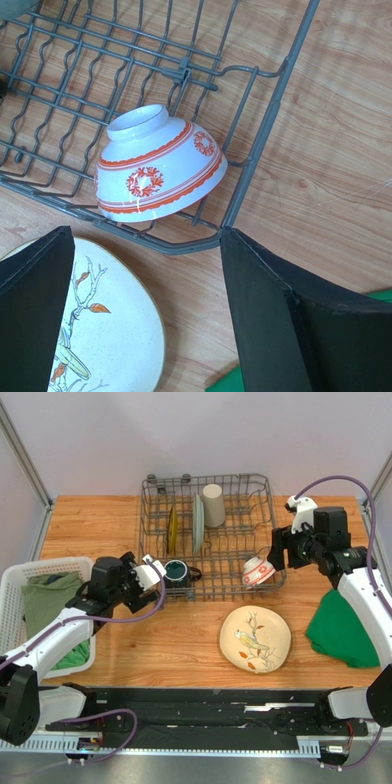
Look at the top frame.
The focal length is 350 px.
range to the bowl at (x=159, y=167) from gripper tips:
0.108 m.
